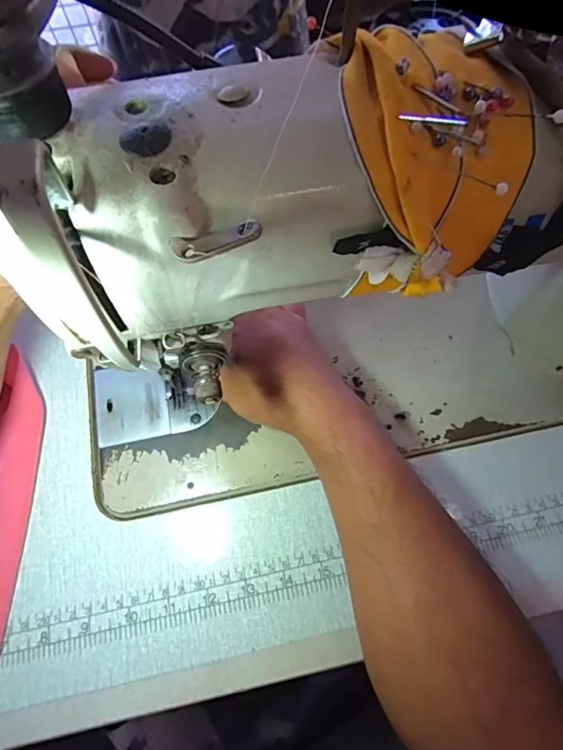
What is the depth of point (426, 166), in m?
0.15
